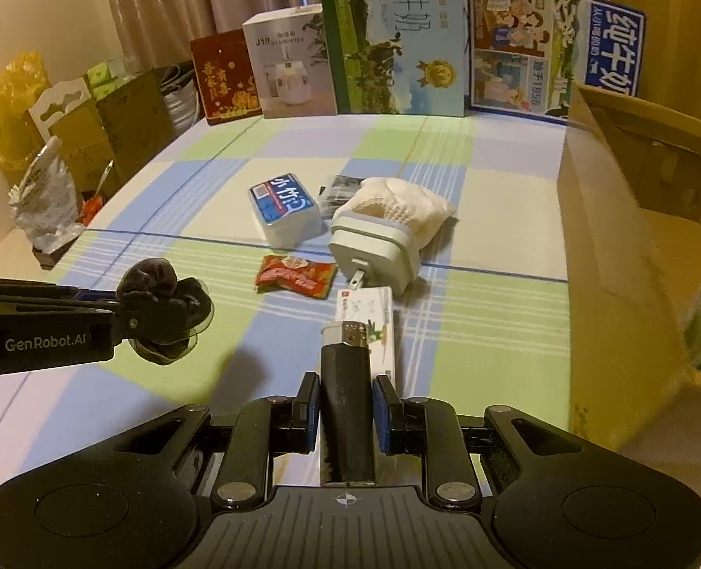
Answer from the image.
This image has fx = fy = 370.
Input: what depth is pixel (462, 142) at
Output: 46.8 centimetres
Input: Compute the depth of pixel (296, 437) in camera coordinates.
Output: 9.1 centimetres
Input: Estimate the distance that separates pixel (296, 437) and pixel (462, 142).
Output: 47.3 centimetres
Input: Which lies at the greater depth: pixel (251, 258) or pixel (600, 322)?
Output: pixel (251, 258)
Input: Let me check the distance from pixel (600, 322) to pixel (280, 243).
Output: 27.7 centimetres
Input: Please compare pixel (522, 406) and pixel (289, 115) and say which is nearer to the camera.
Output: pixel (522, 406)
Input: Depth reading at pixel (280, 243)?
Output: 35.2 centimetres
